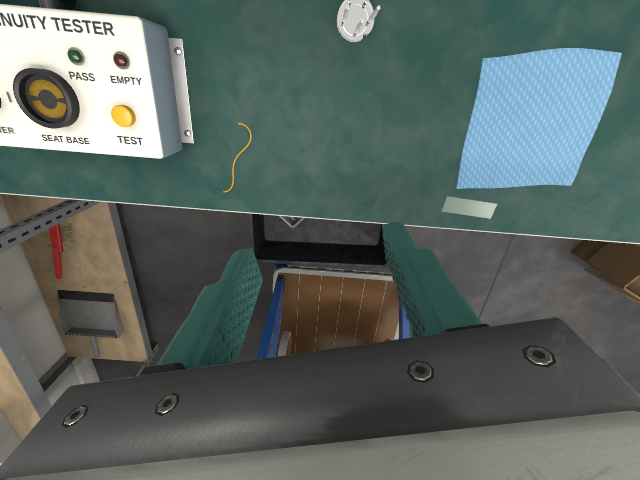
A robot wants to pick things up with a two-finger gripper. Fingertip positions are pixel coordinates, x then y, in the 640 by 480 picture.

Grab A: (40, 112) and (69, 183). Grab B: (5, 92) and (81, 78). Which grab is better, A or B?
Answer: B

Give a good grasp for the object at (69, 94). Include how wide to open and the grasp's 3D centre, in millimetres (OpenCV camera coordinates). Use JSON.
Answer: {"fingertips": [[32, 56], [66, 138]], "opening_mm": 75, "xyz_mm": [-272, -142, 302]}

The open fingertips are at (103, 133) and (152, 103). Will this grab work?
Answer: Yes

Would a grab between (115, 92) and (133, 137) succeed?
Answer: Yes

